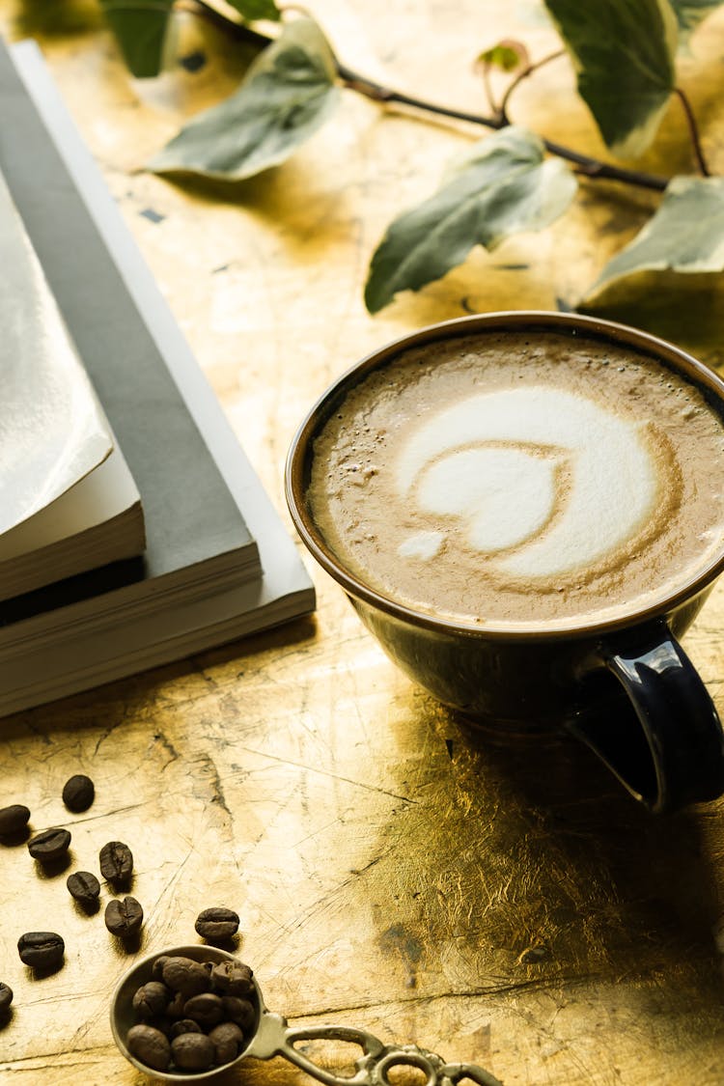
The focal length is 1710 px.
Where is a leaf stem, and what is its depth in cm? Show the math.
Pixel: (692, 131)
Opposite edges: (680, 87), (706, 176)
Apparent size = sqrt((706 - 680)^2 + (176 - 87)^2) = 93 px
Physical size ≈ 2.3 cm
Depth = focal length * physical size / apparent size = 1710 * 2.3 / 93 = 42.3 cm
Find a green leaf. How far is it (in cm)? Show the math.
Pixel: (471, 211)
Opposite edges: (365, 288), (558, 159)
Apparent size = sqrt((558 - 365)^2 + (288 - 159)^2) = 232 px
Physical size ≈ 5.5 cm
Depth = focal length * physical size / apparent size = 1710 * 5.5 / 232 = 40.5 cm
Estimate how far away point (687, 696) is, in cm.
28.0
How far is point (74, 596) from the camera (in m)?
0.34
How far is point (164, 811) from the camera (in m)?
0.32
